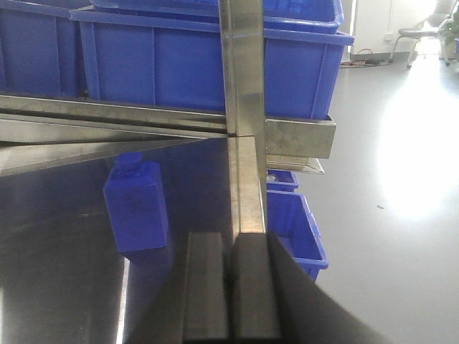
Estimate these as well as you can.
The wide cap is roughly 0.8 inches across.
The picture puts the blue bin at a depth of 48.5 inches.
A string stretched from the blue bin to the wide cap would measure 39.1 inches.
Looking through the camera, the wide cap is about 12.9 inches away.
